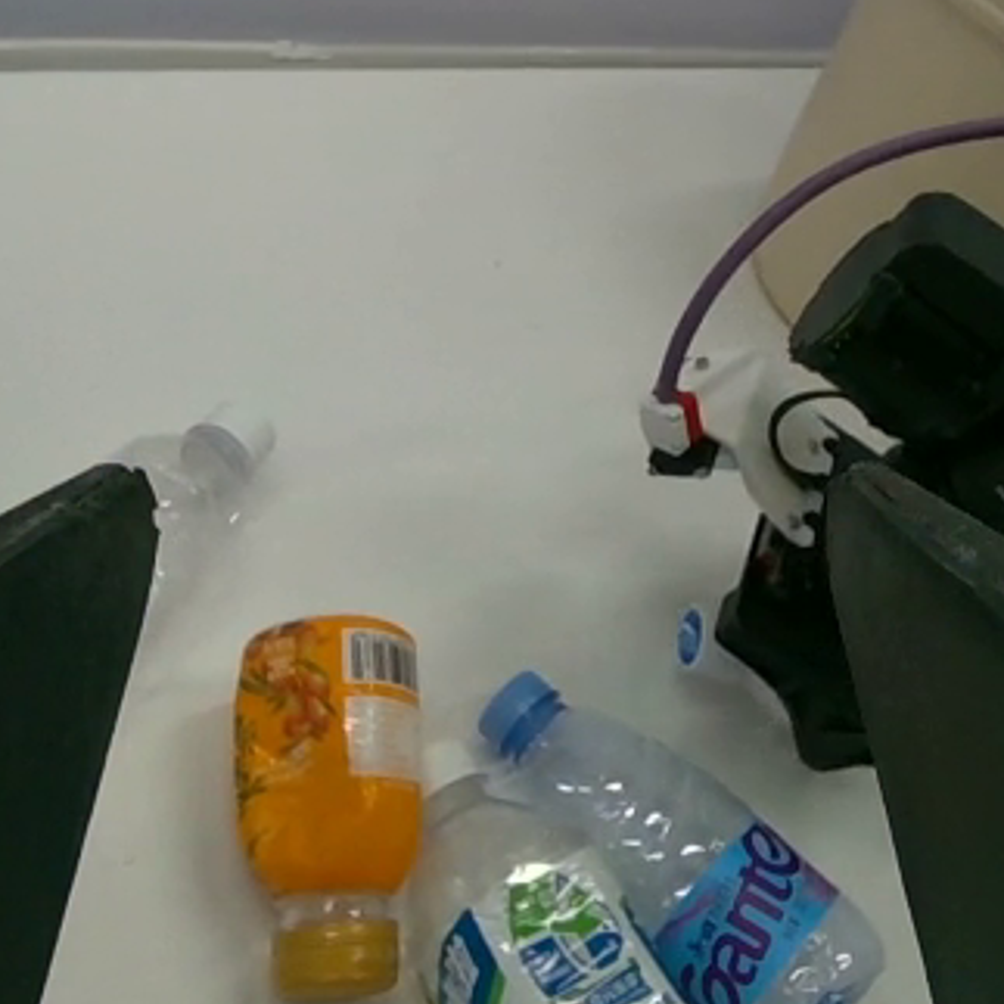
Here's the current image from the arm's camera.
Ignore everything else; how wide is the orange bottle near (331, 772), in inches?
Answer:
2.4in.
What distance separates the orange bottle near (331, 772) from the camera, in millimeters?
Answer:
395mm.
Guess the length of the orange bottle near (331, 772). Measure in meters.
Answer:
0.119m.
